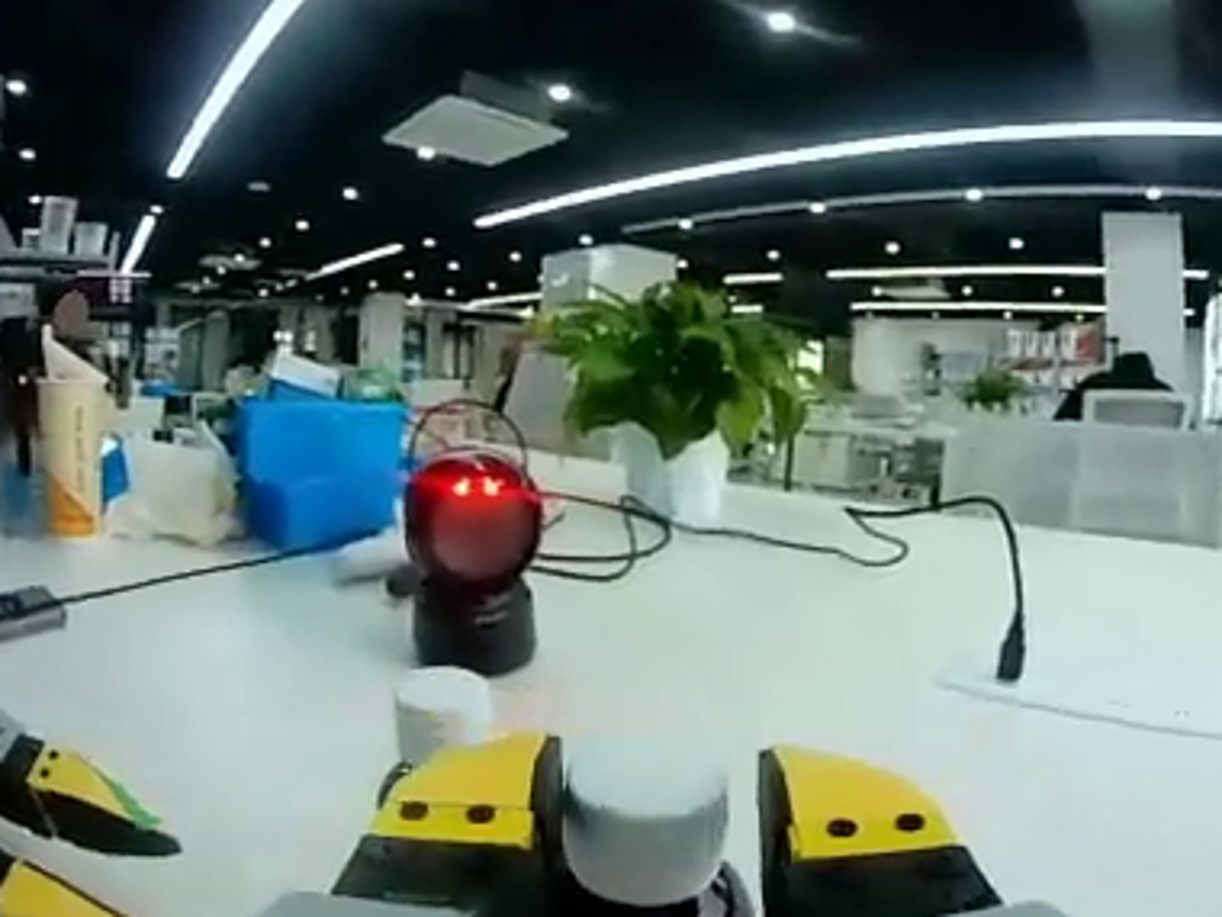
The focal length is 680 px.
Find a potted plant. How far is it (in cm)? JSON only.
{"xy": [676, 368], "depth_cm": 81.7}
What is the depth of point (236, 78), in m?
2.887
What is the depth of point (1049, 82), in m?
3.034
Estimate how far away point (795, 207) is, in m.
4.953
